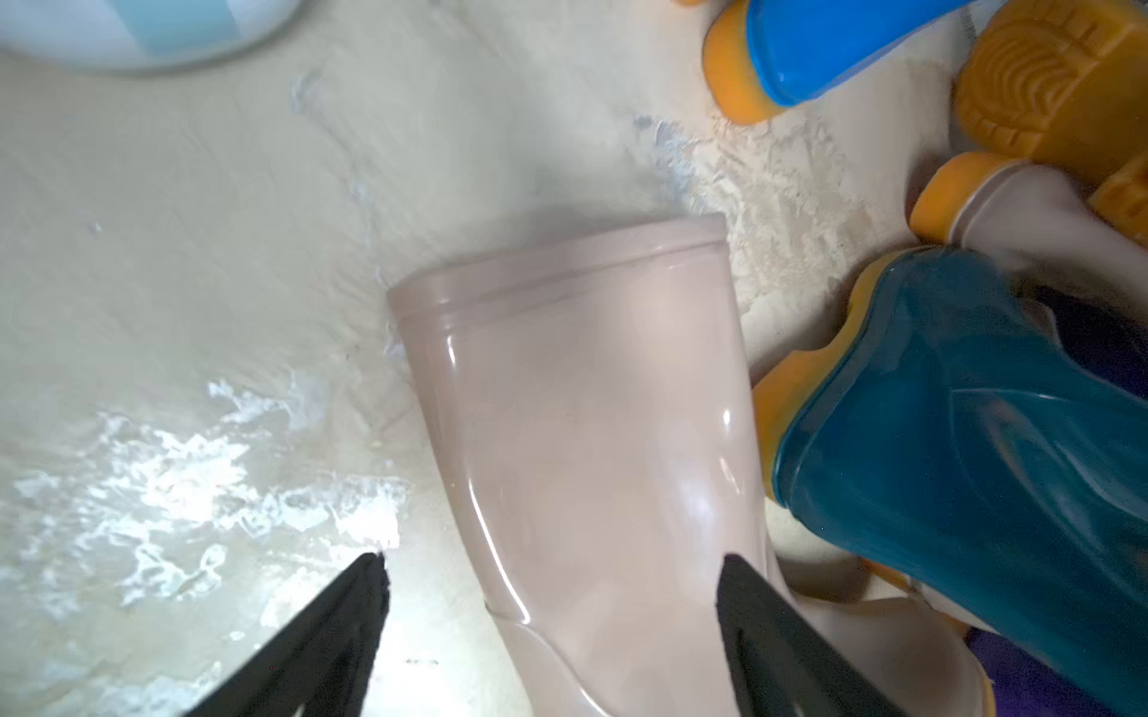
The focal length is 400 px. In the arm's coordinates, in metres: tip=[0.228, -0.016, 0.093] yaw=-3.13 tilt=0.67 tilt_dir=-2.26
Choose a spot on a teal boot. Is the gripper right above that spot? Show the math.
Teal boot: at (950, 452)
Going straight down, the gripper lands at: (468, 485)
Offset right in the picture: about 0.178 m
Offset up in the picture: about 0.012 m
Picture right, in the arm's axes = (cos(yaw), sin(yaw)) = (cos(-3.13), sin(-3.13)) = (-1.000, -0.012)
Picture up, in the arm's axes = (-sin(yaw), cos(yaw)) = (0.012, -1.000)
Move = offset right * picture right + offset up * picture up = 0.178 * (-1.000, -0.012) + 0.012 * (0.012, -1.000) = (-0.178, -0.014) m
Goal = tip + move = (0.228, -0.016) + (-0.178, -0.014) = (0.050, -0.030) m
Distance to move = sqrt((-0.178)^2 + (-0.014)^2) = 0.179 m
Lined up (within 0.02 m)? 0.179 >= 0.02, so no
